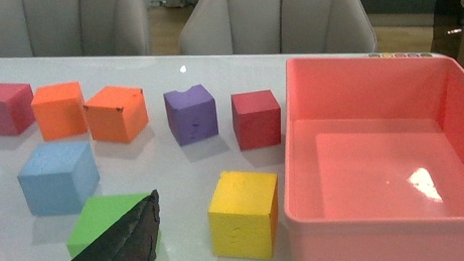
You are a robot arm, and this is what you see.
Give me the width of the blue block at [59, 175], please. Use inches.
3.6
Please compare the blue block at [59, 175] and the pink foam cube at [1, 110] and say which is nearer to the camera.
blue block
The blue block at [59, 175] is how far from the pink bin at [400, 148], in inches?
17.0
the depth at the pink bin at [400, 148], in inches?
22.2
